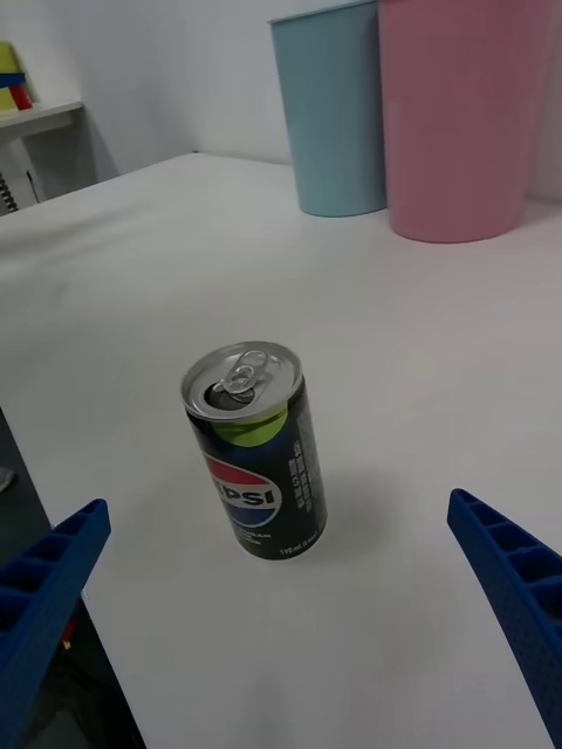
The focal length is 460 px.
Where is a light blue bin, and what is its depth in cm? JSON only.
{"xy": [331, 109], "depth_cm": 52.6}
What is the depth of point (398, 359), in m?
0.348
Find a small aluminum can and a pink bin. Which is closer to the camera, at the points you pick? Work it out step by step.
Small aluminum can: pixel (256, 465), depth: about 18.6 cm
Pink bin: pixel (463, 118), depth: about 41.7 cm
Compare the depths: 18.6 < 41.7
Answer: small aluminum can
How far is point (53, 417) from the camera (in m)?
0.363
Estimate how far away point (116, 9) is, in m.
1.071
